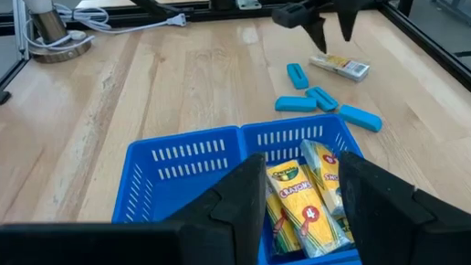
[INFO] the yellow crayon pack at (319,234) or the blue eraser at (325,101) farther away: The blue eraser
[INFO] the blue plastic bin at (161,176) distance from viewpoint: 13 inches
